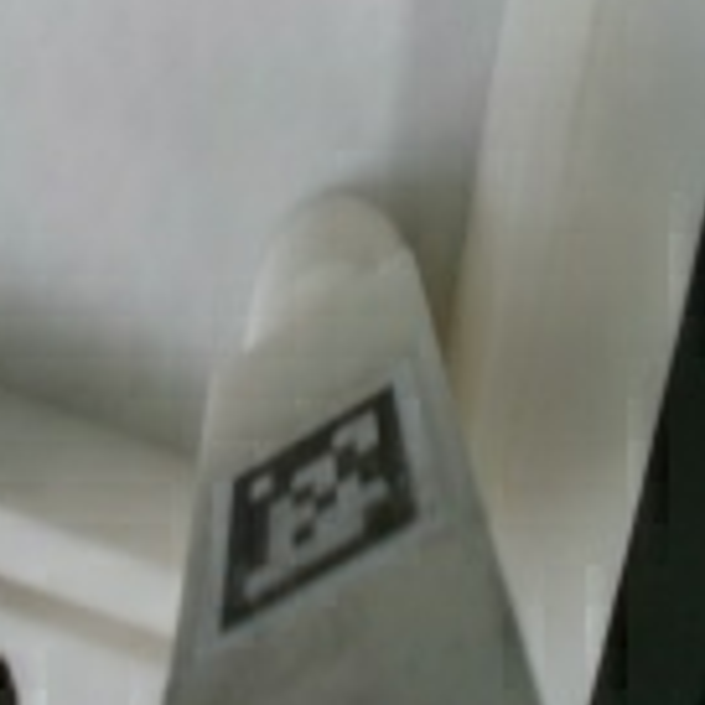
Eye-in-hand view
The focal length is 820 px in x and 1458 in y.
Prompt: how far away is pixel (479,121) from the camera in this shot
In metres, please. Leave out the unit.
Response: 0.147

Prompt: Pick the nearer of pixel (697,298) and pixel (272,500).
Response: pixel (272,500)

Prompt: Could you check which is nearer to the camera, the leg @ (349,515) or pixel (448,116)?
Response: leg @ (349,515)

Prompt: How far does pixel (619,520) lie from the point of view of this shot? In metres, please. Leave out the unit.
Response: 0.134

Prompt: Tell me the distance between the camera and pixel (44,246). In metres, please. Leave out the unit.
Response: 0.146

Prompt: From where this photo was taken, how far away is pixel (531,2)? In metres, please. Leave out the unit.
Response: 0.129

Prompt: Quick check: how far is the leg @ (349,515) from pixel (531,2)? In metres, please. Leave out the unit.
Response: 0.066

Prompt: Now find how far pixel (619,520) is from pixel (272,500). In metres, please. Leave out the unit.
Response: 0.068

